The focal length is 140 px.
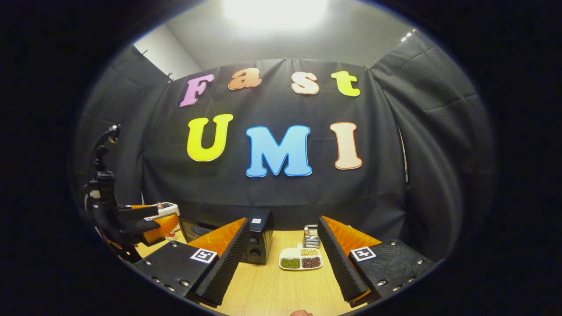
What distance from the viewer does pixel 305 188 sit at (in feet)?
2.195

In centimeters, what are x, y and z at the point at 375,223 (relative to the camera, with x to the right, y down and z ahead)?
(54.7, 41.7, 61.7)

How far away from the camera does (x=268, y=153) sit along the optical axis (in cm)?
69.3

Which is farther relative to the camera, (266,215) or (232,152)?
(232,152)

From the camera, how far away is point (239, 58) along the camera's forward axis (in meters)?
1.227

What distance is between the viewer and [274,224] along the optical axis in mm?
661

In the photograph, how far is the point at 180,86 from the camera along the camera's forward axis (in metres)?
0.819

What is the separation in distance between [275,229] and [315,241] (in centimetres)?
25.8

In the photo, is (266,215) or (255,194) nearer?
(266,215)

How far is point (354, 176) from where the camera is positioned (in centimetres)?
66.2

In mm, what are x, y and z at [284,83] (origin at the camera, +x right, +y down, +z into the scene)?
(12, -558, 771)

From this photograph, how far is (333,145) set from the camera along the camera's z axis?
27.24 inches

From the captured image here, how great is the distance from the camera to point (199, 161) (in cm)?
72.4

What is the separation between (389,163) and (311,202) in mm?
520

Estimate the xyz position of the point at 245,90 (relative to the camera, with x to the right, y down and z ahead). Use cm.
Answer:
(-23.8, -51.6, 77.6)

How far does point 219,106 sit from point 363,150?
2.994 ft

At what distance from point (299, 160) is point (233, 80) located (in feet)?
2.572

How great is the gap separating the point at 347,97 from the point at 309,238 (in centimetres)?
89.9

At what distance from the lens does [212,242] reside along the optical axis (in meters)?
0.086

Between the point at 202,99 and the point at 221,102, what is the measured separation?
19.1cm
